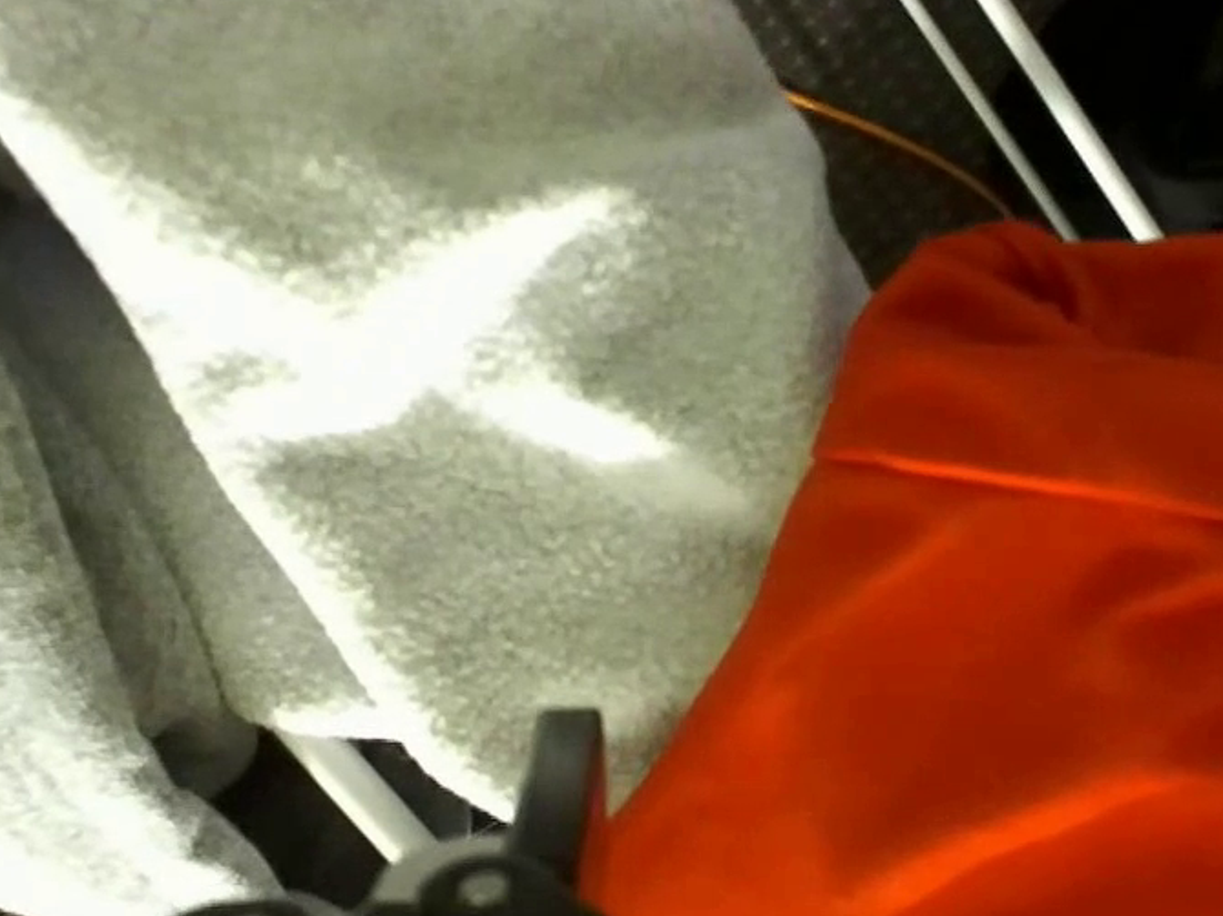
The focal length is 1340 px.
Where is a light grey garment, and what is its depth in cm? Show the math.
Pixel: (431, 187)
Endpoints: (177, 412), (792, 115)
Size in the image = √((792 - 177)² + (412 - 115)²) = 683 px
Real size ≈ 11.5 cm
Distance = focal length × real size / size in the image = 1340 × 11.5 / 683 = 22.6 cm
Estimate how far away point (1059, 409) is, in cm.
19.2
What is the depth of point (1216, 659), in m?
0.192
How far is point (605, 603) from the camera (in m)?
0.240
